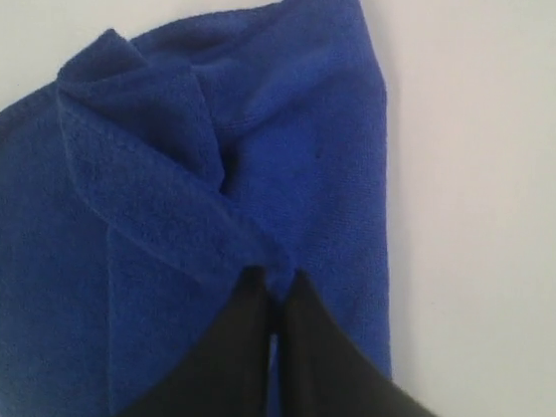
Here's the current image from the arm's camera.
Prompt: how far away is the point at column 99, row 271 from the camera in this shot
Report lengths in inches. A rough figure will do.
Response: 9 in.

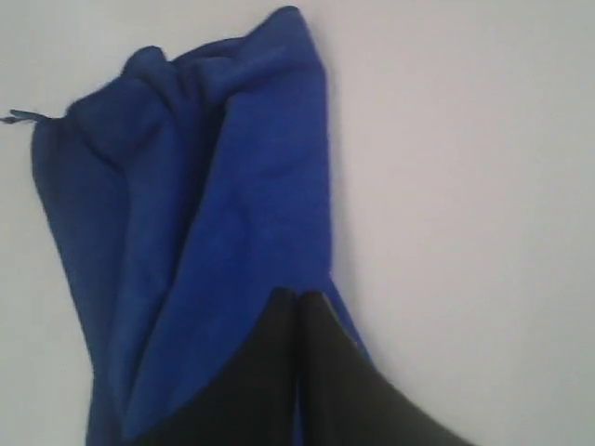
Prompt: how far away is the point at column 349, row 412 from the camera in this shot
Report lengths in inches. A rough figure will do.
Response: 3 in.

